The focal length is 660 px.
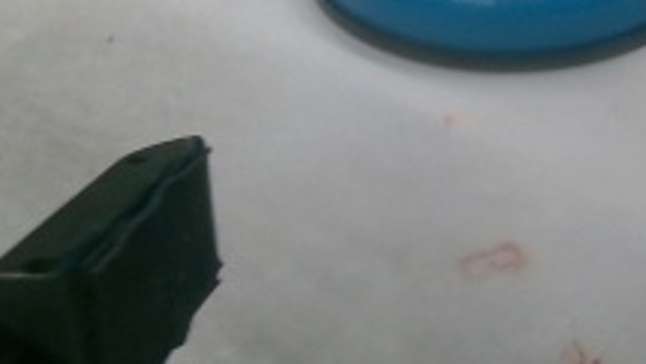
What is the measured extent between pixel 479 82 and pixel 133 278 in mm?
131

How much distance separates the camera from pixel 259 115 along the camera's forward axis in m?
0.189

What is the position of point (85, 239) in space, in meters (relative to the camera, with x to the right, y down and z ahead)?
(-0.024, 0.006, 0.071)

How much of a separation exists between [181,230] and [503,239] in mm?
83

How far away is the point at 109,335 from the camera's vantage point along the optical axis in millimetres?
71

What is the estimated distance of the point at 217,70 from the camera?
0.206 metres

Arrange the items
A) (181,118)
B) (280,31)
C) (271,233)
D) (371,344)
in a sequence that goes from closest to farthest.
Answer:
1. (371,344)
2. (271,233)
3. (181,118)
4. (280,31)

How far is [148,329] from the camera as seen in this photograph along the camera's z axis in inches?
3.12

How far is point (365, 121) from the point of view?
18.0cm

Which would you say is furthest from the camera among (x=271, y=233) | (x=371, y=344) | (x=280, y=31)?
(x=280, y=31)

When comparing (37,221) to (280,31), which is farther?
(280,31)

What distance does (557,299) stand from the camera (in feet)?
0.437

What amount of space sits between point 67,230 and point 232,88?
13.0cm

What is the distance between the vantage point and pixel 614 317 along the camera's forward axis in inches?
5.03

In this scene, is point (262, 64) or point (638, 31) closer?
point (638, 31)

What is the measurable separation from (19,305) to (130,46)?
169 millimetres

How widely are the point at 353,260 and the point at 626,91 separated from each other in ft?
0.294

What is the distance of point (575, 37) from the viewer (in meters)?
0.174

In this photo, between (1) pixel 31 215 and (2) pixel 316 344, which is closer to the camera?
(2) pixel 316 344

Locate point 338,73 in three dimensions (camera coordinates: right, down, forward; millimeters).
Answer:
(5, -32, 196)

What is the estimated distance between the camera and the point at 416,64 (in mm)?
193

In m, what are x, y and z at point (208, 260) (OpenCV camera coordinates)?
(-0.015, 0.011, 0.095)

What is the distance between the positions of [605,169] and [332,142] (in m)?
0.071
